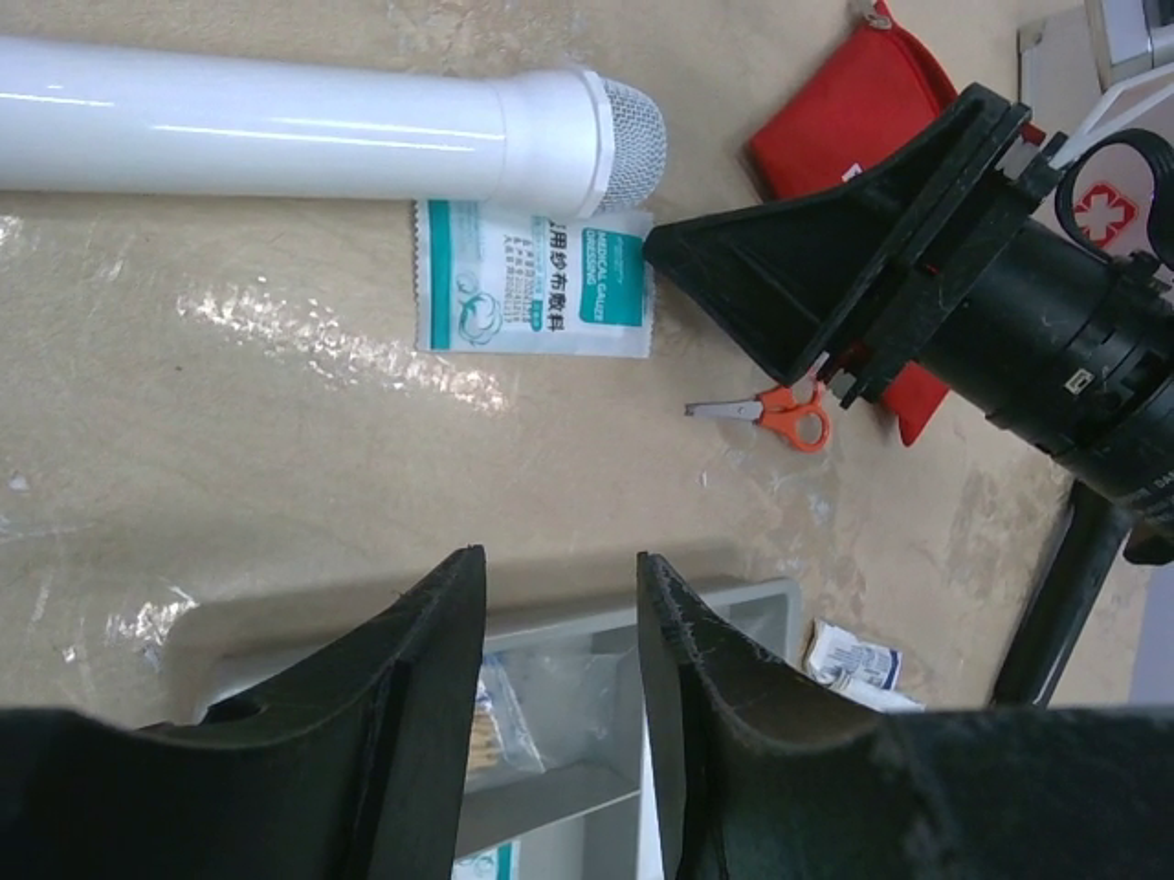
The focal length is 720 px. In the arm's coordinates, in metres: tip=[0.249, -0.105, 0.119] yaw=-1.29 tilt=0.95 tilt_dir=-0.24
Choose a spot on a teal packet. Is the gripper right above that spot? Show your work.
Teal packet: at (510, 283)
Spot straight below the gripper: (382, 502)
Offset right in the picture: about 0.044 m
Offset up in the picture: about 0.075 m
Picture right, in the arm's axes = (cos(yaw), sin(yaw)) = (cos(-1.29), sin(-1.29)) = (0.277, -0.961)
Picture up, in the arm's axes = (-sin(yaw), cos(yaw)) = (0.961, 0.277)
Move = offset right * picture right + offset up * picture up = 0.044 * (0.277, -0.961) + 0.075 * (0.961, 0.277) = (0.084, -0.022) m
Target = tip + move = (0.249, -0.105) + (0.084, -0.022) = (0.333, -0.127) m
Length of the move = sqrt(0.084^2 + (-0.022)^2) = 0.087 m
Lined up (within 0.02 m)? 0.087 >= 0.02, so no
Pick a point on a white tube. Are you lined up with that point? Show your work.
White tube: at (96, 118)
Spot straight below the gripper: (382, 502)
Offset right in the picture: about -0.075 m
Offset up in the picture: about 0.097 m
Picture right, in the arm's axes = (cos(yaw), sin(yaw)) = (cos(-1.29), sin(-1.29)) = (0.277, -0.961)
Picture up, in the arm's axes = (-sin(yaw), cos(yaw)) = (0.961, 0.277)
Move = offset right * picture right + offset up * picture up = -0.075 * (0.277, -0.961) + 0.097 * (0.961, 0.277) = (0.072, 0.099) m
Target = tip + move = (0.249, -0.105) + (0.072, 0.099) = (0.321, -0.006) m
Length of the move = sqrt(0.072^2 + 0.099^2) = 0.122 m
Lined up (within 0.02 m)? 0.122 >= 0.02, so no
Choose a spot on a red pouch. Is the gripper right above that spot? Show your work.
Red pouch: at (883, 87)
Spot straight below the gripper: (382, 502)
Offset right in the picture: about 0.230 m
Offset up in the picture: about 0.183 m
Picture right, in the arm's axes = (cos(yaw), sin(yaw)) = (cos(-1.29), sin(-1.29)) = (0.277, -0.961)
Picture up, in the arm's axes = (-sin(yaw), cos(yaw)) = (0.961, 0.277)
Move = offset right * picture right + offset up * picture up = 0.230 * (0.277, -0.961) + 0.183 * (0.961, 0.277) = (0.240, -0.170) m
Target = tip + move = (0.249, -0.105) + (0.240, -0.170) = (0.489, -0.275) m
Length of the move = sqrt(0.240^2 + (-0.170)^2) = 0.294 m
Lined up (within 0.02 m)? 0.294 >= 0.02, so no
